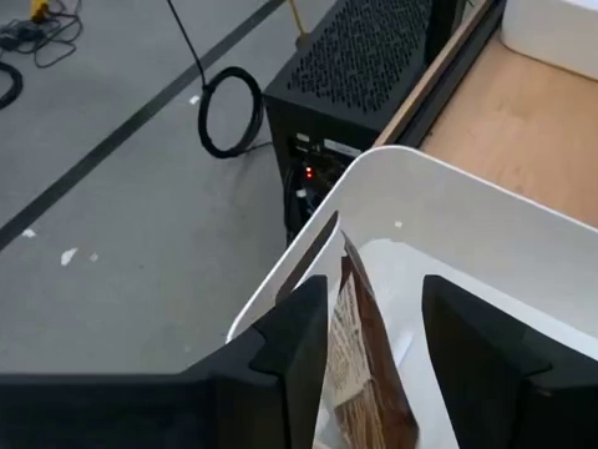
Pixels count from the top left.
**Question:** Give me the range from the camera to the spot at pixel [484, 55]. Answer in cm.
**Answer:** 35.2cm, roughly.

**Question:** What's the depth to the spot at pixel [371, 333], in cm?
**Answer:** That's 13.1cm.

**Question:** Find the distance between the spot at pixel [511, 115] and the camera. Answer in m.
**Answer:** That's 0.312m.

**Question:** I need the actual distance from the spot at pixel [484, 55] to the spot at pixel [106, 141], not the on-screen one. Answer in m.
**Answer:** ~1.441m

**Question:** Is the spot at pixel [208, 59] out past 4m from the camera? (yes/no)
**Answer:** no

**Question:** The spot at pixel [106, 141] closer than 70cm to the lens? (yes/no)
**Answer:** no

